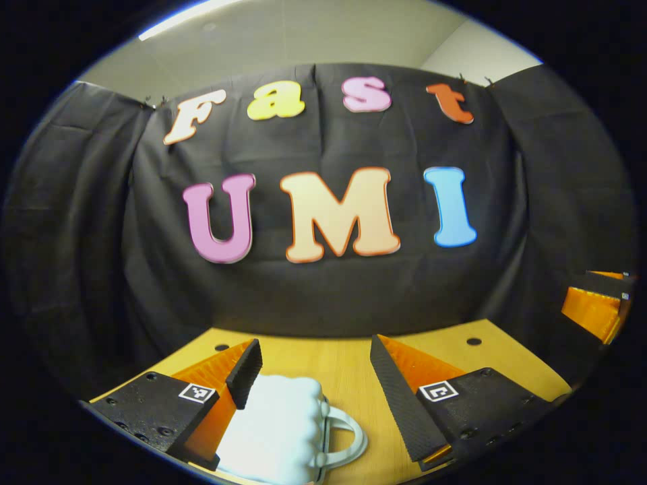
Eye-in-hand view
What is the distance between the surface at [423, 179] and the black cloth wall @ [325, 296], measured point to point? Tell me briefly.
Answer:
Close to 50.2 cm.
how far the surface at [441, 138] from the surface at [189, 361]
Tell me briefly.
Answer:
My estimate is 116.7 cm.
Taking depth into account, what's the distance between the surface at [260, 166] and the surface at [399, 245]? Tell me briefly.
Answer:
Close to 49.9 cm.
